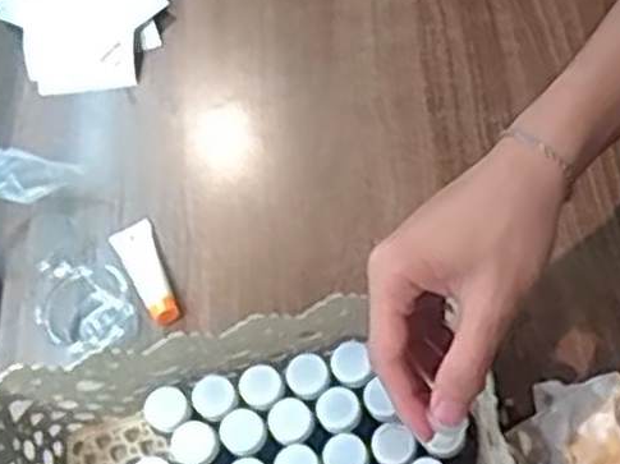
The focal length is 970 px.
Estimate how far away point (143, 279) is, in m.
0.660
